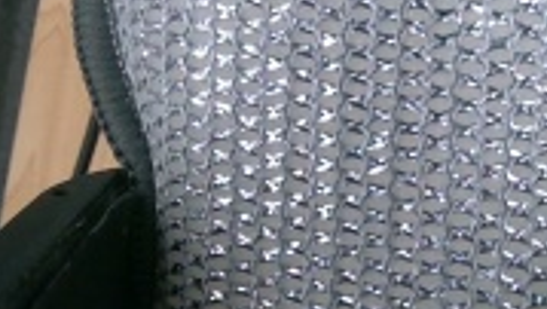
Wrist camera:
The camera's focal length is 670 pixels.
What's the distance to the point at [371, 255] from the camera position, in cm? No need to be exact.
8cm or so.
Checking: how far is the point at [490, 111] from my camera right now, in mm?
76mm from the camera.
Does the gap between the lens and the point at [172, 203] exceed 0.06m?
yes
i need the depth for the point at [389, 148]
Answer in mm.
Roughly 77mm from the viewpoint.
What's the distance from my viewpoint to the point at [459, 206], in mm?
The depth is 77mm.
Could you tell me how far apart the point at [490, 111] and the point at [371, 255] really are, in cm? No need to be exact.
I'd say 2cm.
